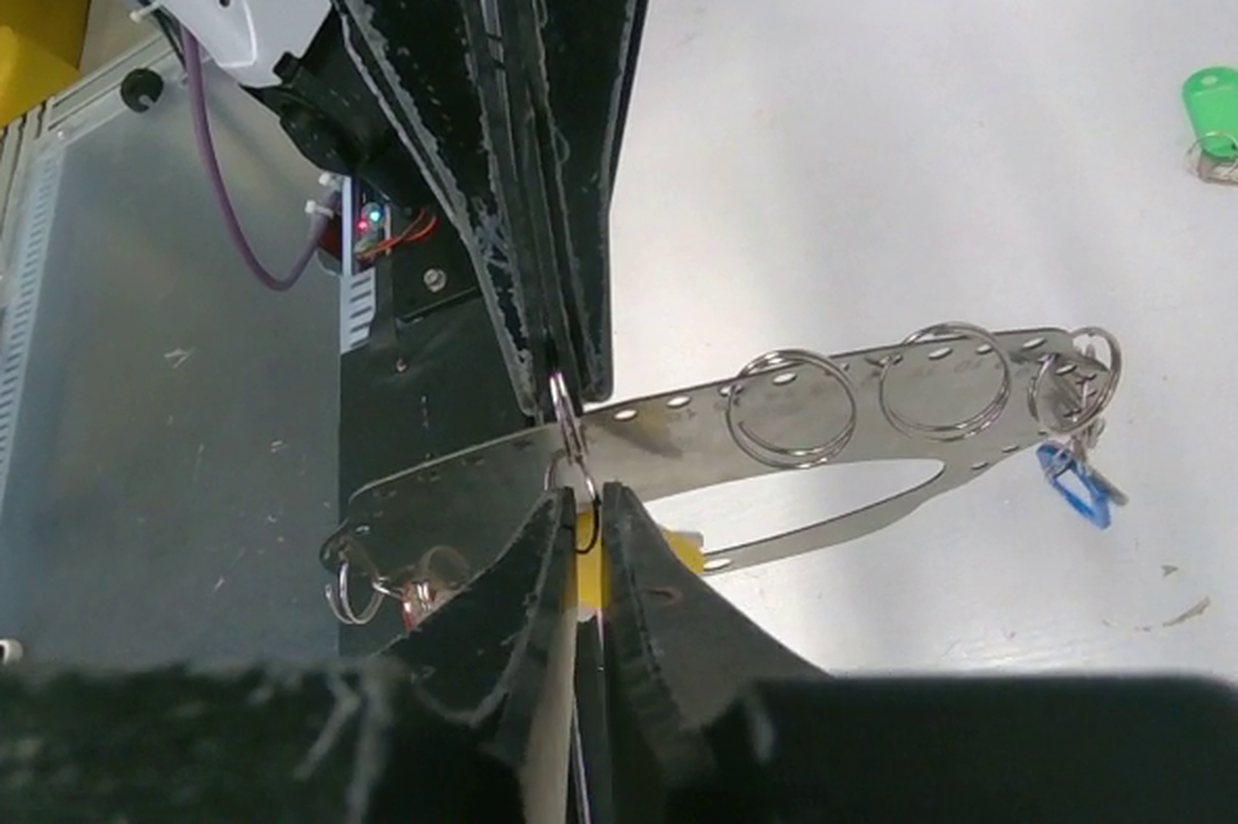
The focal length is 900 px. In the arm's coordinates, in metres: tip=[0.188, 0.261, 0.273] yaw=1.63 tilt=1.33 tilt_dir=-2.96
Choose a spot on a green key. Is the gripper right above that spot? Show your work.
Green key: at (1224, 113)
Where the gripper would land: (884, 676)
Error right in the picture ~ 0.170 m
Error up in the picture ~ 0.214 m
Picture right, in the arm's axes = (cos(yaw), sin(yaw)) = (cos(1.63), sin(1.63)) = (-0.059, 0.998)
Picture up, in the arm's axes = (-sin(yaw), cos(yaw)) = (-0.998, -0.059)
Move = error right * picture right + error up * picture up = 0.170 * (-0.059, 0.998) + 0.214 * (-0.998, -0.059) = (-0.224, 0.157) m
Target = tip + move = (0.188, 0.261) + (-0.224, 0.157) = (-0.036, 0.418) m
Distance to move = sqrt((-0.224)**2 + 0.157**2) = 0.274 m
Lined up (within 0.02 m)? 0.274 >= 0.02, so no
